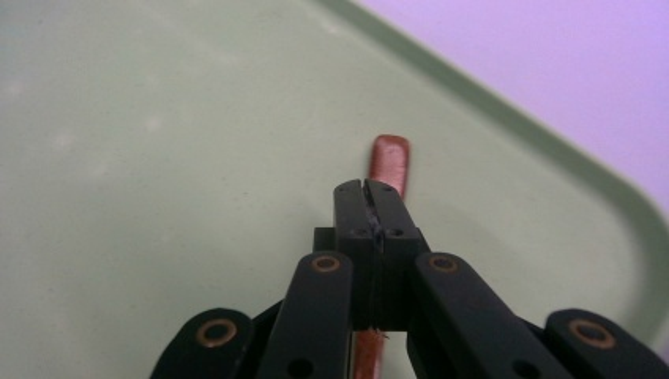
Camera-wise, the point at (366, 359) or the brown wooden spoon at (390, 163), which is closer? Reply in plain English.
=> the point at (366, 359)
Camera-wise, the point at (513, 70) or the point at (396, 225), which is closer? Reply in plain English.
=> the point at (396, 225)
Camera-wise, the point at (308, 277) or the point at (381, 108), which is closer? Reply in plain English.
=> the point at (308, 277)
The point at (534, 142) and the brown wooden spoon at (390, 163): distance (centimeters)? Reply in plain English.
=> It's about 6.1 cm.
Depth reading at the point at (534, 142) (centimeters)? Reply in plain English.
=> The point at (534, 142) sits about 14.4 cm away.
